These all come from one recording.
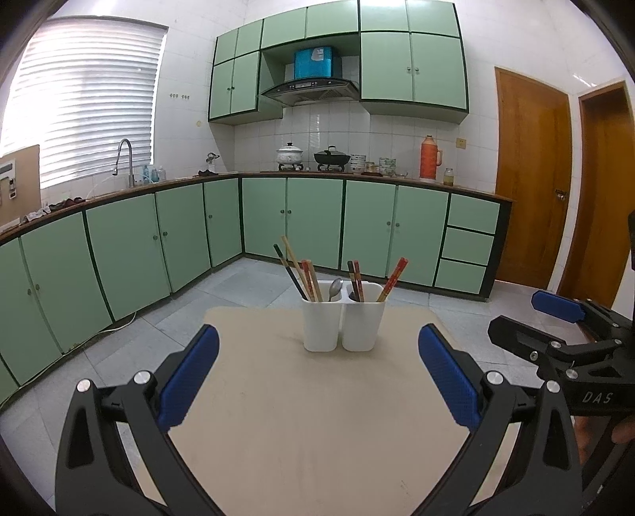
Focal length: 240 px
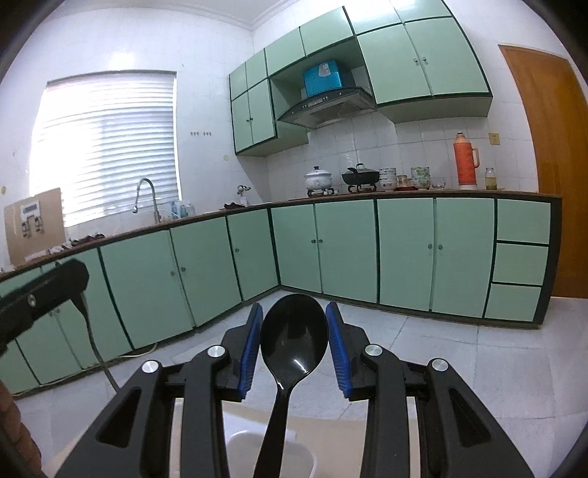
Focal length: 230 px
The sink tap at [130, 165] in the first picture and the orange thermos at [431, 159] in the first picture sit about 2.13m from each other.
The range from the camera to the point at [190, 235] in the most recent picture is 1.34m.
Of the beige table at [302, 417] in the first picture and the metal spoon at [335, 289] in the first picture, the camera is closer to the beige table.
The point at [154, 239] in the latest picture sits 1.16m from the camera.
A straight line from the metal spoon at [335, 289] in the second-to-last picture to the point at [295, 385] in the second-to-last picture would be 0.19m long.
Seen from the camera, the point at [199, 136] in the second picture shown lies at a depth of 1.84m.
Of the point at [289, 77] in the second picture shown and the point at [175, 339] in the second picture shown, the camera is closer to the point at [175, 339] in the second picture shown.
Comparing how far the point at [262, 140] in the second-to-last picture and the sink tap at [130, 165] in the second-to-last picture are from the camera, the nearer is the sink tap at [130, 165] in the second-to-last picture.
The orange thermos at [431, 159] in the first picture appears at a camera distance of 1.46m.
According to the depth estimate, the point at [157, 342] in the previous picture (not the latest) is 1.04m from the camera.
